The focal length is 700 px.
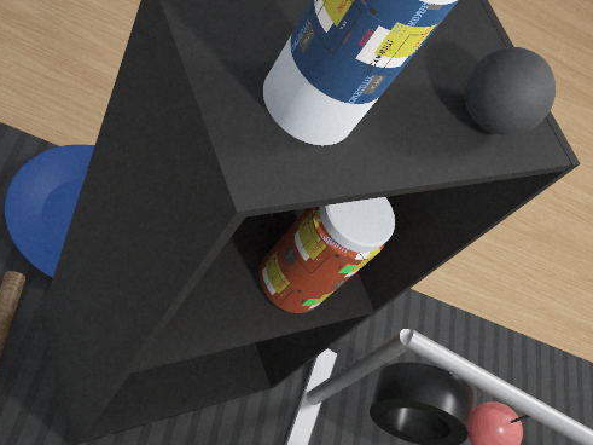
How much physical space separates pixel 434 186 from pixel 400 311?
2.281 ft

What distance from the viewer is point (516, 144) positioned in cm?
48.5

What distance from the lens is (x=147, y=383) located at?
2.879ft

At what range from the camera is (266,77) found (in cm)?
41.3

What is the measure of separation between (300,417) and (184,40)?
0.65 metres

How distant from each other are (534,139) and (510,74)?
78 millimetres

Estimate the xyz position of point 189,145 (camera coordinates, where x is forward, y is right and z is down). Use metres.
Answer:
(0.402, -0.062, -0.044)

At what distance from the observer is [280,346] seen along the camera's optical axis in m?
0.91

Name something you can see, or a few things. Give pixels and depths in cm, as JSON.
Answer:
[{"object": "jar", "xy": [324, 252], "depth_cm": 58.2}, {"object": "ball", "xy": [494, 429], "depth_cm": 82.9}]

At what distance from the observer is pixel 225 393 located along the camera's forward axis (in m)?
0.91

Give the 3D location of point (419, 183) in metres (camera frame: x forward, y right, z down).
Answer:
(0.428, 0.075, -0.024)

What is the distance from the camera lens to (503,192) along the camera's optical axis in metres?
0.56

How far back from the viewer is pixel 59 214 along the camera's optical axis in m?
0.94

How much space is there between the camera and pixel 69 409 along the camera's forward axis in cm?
79.2
